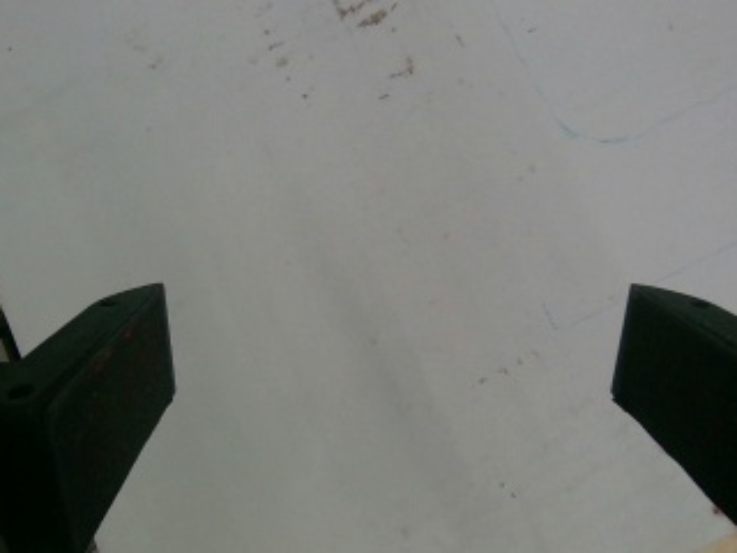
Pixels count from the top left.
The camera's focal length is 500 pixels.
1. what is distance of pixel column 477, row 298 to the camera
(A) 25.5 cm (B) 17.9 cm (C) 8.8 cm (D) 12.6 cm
A
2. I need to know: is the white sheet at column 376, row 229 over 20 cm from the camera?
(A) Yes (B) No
A
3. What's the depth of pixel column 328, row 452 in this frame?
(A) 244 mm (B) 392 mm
A
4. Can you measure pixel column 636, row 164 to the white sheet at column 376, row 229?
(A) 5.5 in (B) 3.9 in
A
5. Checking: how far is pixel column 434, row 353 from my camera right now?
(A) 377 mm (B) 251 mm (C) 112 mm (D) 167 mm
B
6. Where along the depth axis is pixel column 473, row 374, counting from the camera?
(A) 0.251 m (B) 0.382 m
A
